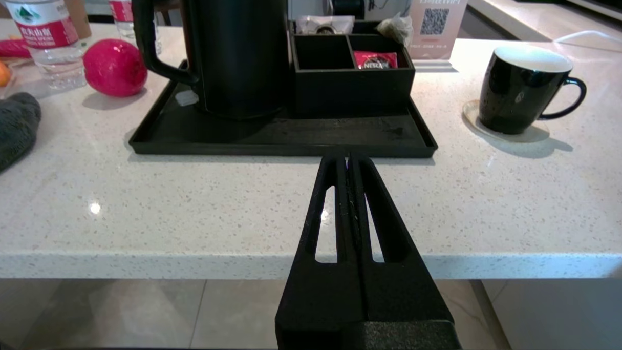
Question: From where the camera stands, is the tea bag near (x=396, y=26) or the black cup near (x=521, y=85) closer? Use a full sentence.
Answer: For the tea bag near (x=396, y=26) versus the black cup near (x=521, y=85), closer to the camera is the black cup.

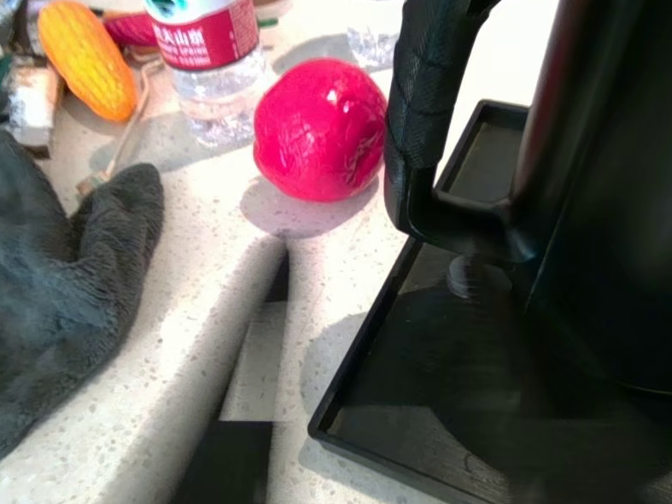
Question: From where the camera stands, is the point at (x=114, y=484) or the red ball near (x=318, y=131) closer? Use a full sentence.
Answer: For the point at (x=114, y=484) versus the red ball near (x=318, y=131), closer to the camera is the point at (x=114, y=484).

